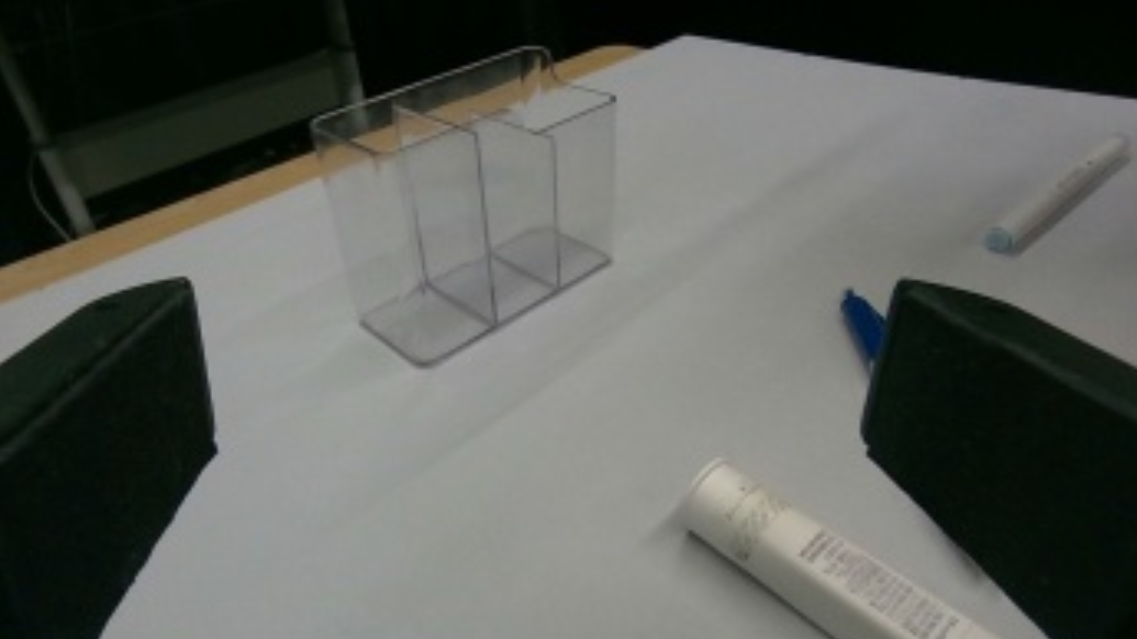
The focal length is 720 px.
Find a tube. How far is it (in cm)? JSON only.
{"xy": [845, 594], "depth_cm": 19.0}
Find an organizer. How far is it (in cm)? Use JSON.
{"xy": [472, 219], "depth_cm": 29.8}
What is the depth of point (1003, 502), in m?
0.07
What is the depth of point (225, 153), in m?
2.03
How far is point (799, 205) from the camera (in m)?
0.41
